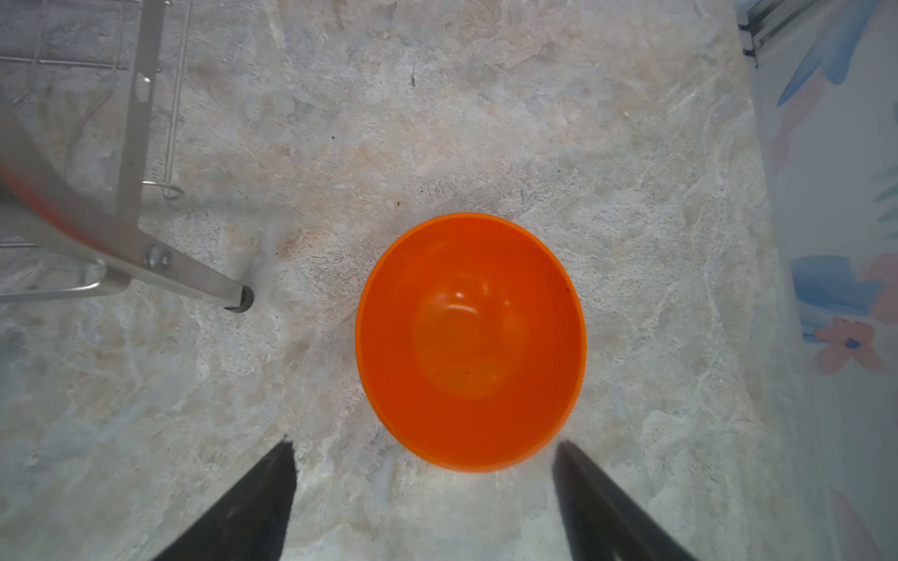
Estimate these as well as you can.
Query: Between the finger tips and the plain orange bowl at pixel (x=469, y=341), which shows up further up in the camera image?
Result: In the camera image, the plain orange bowl at pixel (x=469, y=341) appears further up.
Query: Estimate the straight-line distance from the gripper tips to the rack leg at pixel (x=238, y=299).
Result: 5.5 in, roughly.
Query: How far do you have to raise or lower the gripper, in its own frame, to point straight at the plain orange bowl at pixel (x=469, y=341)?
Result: It's 0.9 in down.
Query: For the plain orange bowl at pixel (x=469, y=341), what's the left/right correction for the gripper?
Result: That's 0.9 in right.
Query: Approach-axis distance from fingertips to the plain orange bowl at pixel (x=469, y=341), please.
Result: 3.4 in from the fingertips.
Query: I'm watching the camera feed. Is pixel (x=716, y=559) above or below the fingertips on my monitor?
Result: In the picture, pixel (x=716, y=559) is below the fingertips.
